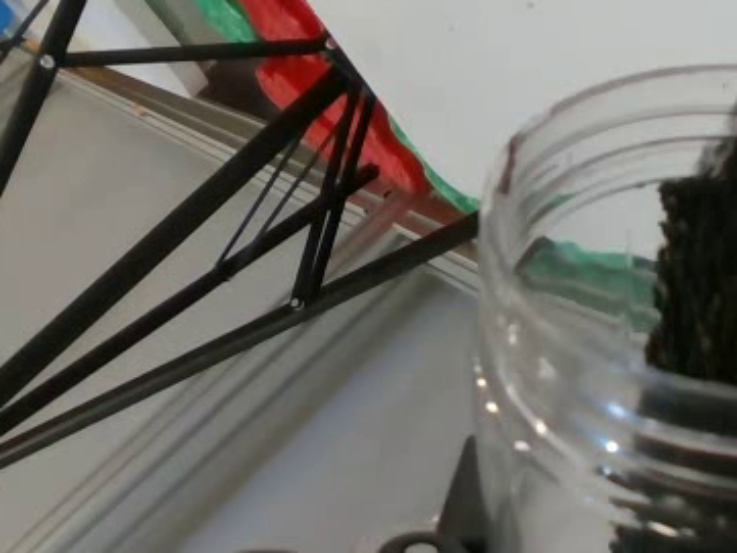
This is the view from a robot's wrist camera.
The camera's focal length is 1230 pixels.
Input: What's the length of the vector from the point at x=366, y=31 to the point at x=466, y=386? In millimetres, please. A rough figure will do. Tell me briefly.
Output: Just about 378 millimetres.
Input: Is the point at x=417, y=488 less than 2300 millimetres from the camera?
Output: yes
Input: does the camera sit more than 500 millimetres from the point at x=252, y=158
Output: yes
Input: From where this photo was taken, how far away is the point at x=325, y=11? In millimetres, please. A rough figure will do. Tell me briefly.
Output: Approximately 721 millimetres.
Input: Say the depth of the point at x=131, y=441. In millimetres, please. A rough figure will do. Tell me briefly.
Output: The point at x=131, y=441 sits about 1083 millimetres away.
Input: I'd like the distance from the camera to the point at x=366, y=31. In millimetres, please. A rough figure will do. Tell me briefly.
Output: About 689 millimetres.
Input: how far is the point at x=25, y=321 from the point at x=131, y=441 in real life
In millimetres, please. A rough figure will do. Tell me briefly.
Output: Estimated: 732 millimetres.
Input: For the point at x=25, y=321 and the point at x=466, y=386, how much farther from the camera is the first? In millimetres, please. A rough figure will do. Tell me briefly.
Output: Looks like 775 millimetres.
